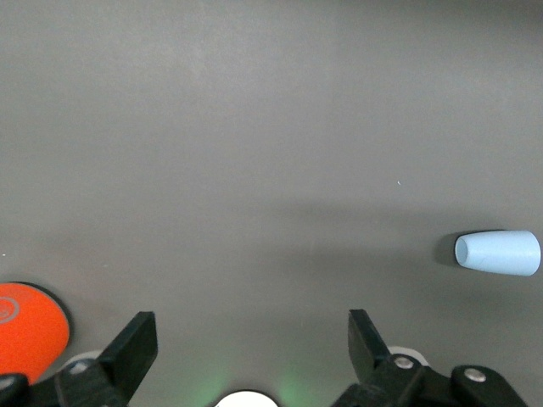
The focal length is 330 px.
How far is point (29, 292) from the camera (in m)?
0.592
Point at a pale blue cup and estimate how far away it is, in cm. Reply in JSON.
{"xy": [502, 252], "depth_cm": 53.6}
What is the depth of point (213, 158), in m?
0.557
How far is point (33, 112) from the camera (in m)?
0.537
